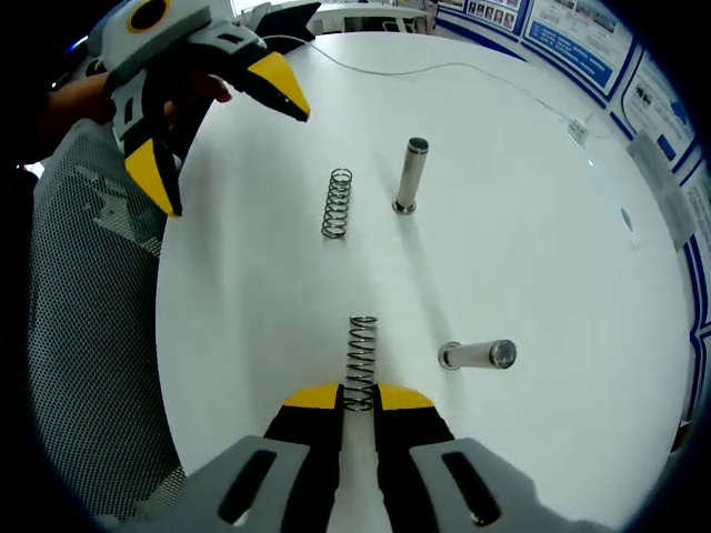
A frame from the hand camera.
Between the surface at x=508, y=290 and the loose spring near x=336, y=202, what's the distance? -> That's roughly 13 cm.
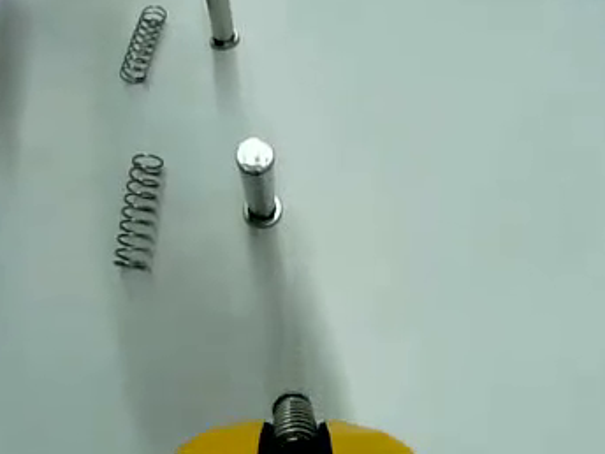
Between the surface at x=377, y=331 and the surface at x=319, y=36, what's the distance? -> That's roughly 16 cm.
